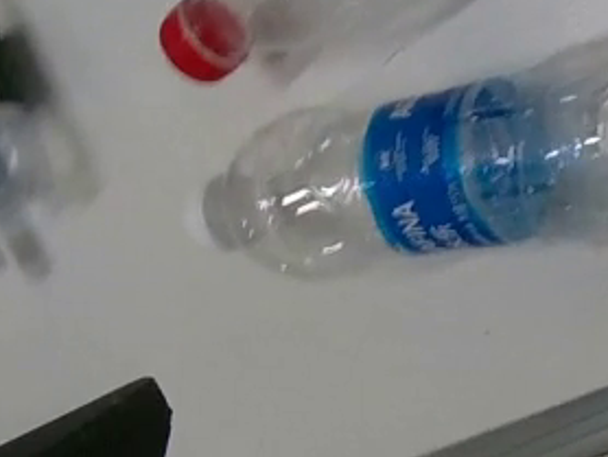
[INFO] camera-to-point at (436, 88) distance: 0.329 meters
[INFO] depth reading for the point at (136, 1): 0.408 meters
[INFO] distance from camera to the point at (396, 106): 0.303 meters
[INFO] the point at (31, 125) z distance from camera: 0.474 meters
[INFO] estimated depth of the point at (99, 359): 0.535 meters
[INFO] the point at (31, 125) / the point at (436, 88) distance: 0.238 meters
